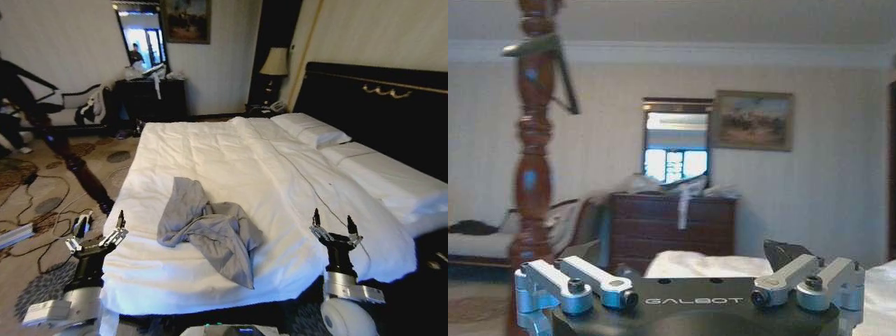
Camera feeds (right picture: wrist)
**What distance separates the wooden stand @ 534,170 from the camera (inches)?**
28.8 in

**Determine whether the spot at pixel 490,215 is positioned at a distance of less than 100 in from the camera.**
no

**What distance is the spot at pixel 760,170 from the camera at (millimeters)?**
3710 mm

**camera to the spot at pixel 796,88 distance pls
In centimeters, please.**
373.4 cm

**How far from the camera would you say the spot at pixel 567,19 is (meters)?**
3.277 m

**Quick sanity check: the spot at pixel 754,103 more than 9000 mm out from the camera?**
no

